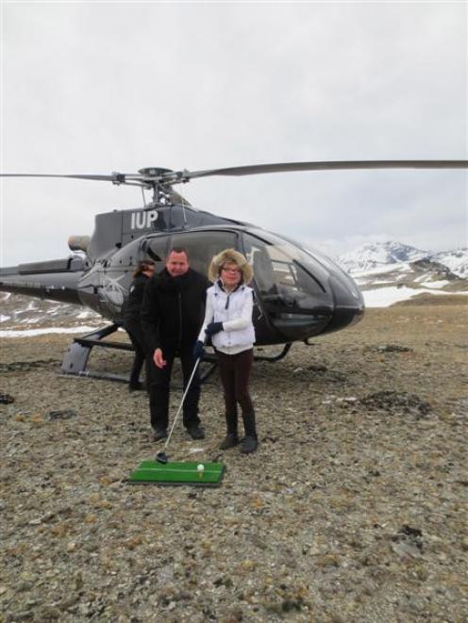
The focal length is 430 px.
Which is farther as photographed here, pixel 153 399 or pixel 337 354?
pixel 337 354

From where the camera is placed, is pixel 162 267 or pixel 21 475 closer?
pixel 21 475

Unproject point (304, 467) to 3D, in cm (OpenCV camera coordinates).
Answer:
(65, 146, 403)

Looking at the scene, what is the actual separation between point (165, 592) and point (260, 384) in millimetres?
4845

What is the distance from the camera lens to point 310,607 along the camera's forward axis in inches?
92.5

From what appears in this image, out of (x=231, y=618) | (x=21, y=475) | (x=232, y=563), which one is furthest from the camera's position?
(x=21, y=475)

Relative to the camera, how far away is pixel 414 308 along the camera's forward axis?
24.0 meters

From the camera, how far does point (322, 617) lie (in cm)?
228

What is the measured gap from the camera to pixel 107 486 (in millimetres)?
3762

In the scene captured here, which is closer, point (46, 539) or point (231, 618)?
point (231, 618)

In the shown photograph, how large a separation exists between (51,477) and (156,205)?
5.60m

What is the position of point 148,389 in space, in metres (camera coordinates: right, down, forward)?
(-1.00, 0.92, 5.07)

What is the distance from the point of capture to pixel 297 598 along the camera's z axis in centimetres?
242

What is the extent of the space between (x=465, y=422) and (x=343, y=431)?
4.82ft

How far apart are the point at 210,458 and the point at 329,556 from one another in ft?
5.81

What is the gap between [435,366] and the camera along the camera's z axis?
8.25 m

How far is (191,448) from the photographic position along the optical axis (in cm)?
462

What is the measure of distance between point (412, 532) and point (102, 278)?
688 cm

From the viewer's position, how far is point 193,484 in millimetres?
3709

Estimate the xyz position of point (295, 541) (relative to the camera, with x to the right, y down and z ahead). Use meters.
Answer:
(0.42, 1.56, 2.93)

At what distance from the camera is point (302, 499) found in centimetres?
347

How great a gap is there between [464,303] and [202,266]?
28682 mm

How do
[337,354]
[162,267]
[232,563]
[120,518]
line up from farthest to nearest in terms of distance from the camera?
[337,354]
[162,267]
[120,518]
[232,563]
